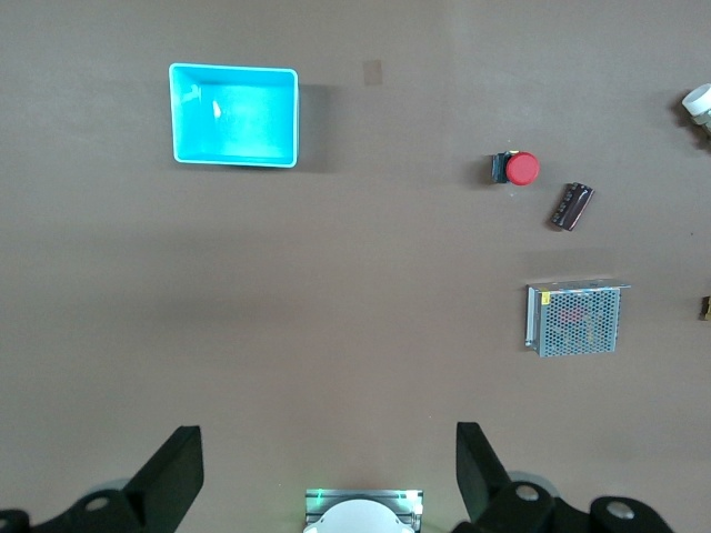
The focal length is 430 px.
closer one (the cyan box near (232,70), the spot at (676,491)): the cyan box near (232,70)
front-most of the spot at (219,193), the red button near (520,168): the red button near (520,168)
the spot at (354,97) depth: 56 cm
farther of the spot at (382,88) and the spot at (350,330): the spot at (350,330)
deeper of the spot at (331,194) and the spot at (382,479): the spot at (382,479)
